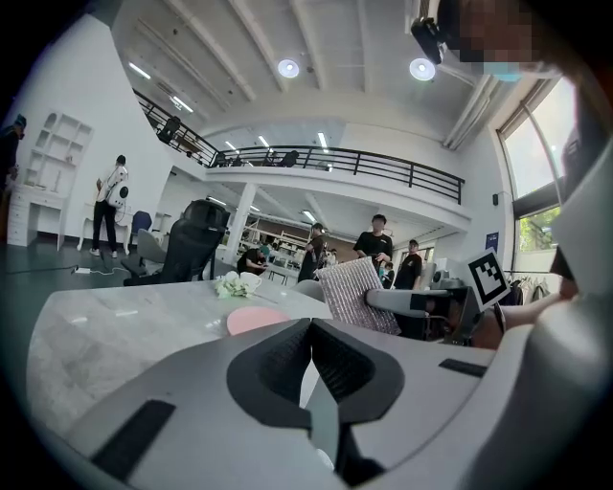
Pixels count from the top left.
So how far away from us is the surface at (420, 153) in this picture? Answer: 268.1 centimetres
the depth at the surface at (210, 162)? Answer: 395.8 centimetres
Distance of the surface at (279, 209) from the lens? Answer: 509.8 centimetres
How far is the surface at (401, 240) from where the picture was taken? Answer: 500.0 centimetres
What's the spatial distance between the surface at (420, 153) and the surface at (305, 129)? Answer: 315.2 centimetres
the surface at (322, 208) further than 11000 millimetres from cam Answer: No
